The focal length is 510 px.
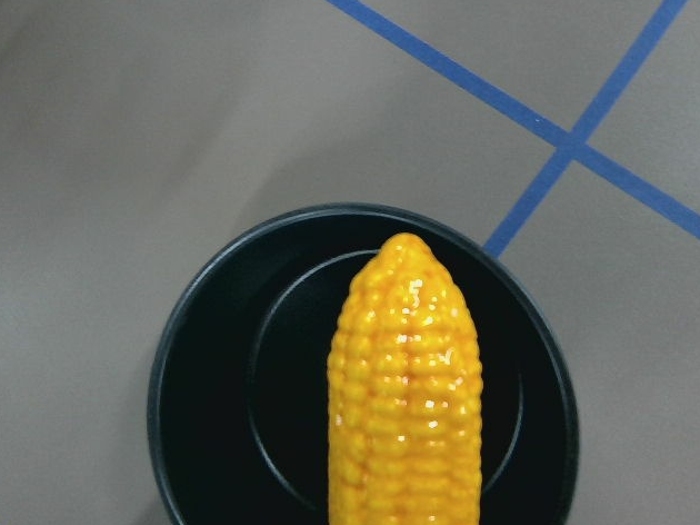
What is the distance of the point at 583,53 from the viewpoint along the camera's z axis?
0.276 metres

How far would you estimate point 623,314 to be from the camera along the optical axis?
26.4cm

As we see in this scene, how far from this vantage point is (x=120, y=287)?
0.325 metres

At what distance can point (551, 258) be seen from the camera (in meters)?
0.273

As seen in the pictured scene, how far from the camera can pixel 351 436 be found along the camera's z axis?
0.188 metres

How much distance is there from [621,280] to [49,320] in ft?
1.133

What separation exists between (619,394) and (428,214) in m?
0.136

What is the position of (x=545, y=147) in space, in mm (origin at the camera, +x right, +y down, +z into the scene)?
(106, -62, 278)

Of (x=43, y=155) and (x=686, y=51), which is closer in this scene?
(x=686, y=51)

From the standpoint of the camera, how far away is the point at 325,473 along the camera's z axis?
283 mm

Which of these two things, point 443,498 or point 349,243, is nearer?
point 443,498

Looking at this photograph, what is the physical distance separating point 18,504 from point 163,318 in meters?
0.158

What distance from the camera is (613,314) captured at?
10.42 inches

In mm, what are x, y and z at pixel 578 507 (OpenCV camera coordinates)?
(117, 125, 262)

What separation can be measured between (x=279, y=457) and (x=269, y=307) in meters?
0.085

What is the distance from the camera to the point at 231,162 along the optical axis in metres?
0.316

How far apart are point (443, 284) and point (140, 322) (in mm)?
211

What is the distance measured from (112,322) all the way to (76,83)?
16.3 cm

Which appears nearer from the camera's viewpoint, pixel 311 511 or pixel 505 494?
pixel 505 494

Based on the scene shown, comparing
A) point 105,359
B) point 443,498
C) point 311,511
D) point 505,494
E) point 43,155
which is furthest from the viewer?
point 43,155

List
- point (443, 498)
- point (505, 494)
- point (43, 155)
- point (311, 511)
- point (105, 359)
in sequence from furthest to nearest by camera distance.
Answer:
point (43, 155) → point (105, 359) → point (311, 511) → point (505, 494) → point (443, 498)

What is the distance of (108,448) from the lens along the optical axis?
0.319m

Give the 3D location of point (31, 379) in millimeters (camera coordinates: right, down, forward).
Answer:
(-208, 77, 334)
